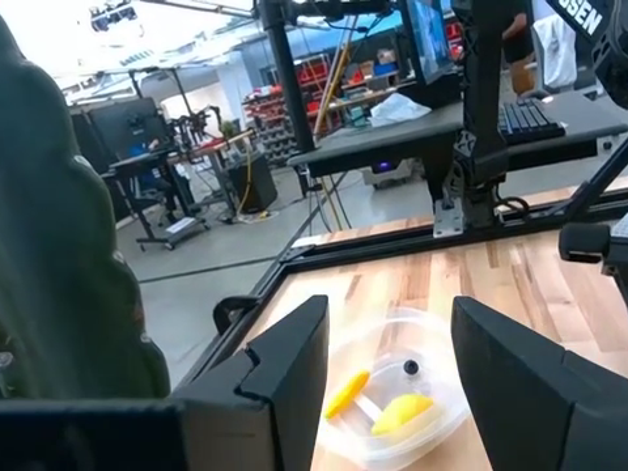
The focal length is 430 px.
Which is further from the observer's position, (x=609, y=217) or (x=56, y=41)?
(x=56, y=41)

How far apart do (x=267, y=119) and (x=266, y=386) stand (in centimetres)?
467.1

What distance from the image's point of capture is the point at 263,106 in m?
4.56

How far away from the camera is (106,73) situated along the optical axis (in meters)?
4.69

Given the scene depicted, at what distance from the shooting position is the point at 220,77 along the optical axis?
4.87m

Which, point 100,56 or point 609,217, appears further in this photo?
point 100,56

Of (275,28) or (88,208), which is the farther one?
(275,28)

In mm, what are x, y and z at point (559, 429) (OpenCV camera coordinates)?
(35, 28, 57)

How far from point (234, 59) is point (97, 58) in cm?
139.3

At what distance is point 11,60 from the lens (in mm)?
140

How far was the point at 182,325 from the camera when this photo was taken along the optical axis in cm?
272.1

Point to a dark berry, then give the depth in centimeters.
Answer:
(411,366), 44.2 centimeters

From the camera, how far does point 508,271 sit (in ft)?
1.87

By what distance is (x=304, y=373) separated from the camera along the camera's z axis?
7.6 cm

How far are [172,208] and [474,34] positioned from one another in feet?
15.09

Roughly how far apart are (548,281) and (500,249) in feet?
0.42

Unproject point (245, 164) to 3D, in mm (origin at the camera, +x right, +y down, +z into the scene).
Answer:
(-659, -696, 4229)

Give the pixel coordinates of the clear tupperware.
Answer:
(395, 398)

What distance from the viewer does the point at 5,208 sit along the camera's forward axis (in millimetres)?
142
